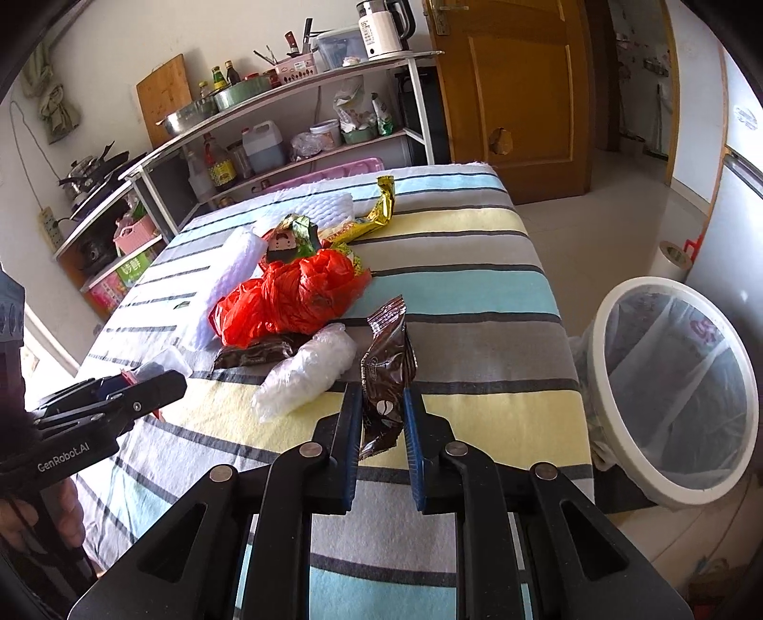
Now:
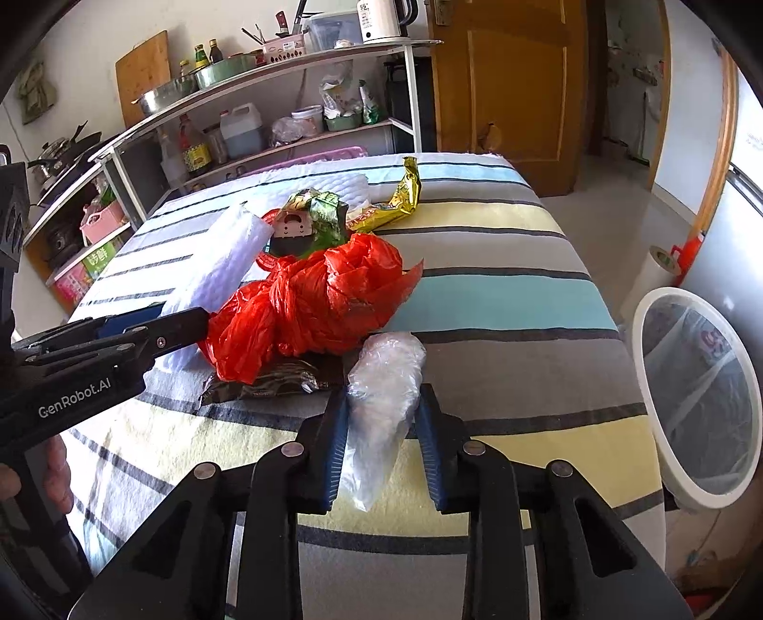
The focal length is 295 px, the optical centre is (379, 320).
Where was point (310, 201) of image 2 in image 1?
[292, 223]
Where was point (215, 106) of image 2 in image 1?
[236, 125]
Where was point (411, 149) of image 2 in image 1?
[421, 159]
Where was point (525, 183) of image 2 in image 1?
[501, 188]
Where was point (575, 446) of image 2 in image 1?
[486, 409]
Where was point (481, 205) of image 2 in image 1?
[450, 212]
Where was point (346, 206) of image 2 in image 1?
[317, 225]
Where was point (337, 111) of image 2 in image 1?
[353, 124]
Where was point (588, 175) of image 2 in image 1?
[606, 173]
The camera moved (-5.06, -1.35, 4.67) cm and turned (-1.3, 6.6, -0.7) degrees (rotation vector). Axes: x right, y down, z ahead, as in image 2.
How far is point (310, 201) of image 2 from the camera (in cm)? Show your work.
In image 1: (292, 223)
Lens distortion: too large to triangulate
Estimated depth ≈ 15.1 cm
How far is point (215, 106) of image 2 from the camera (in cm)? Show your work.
In image 1: (236, 125)
Lens distortion: too large to triangulate
Estimated depth ≈ 81.5 cm
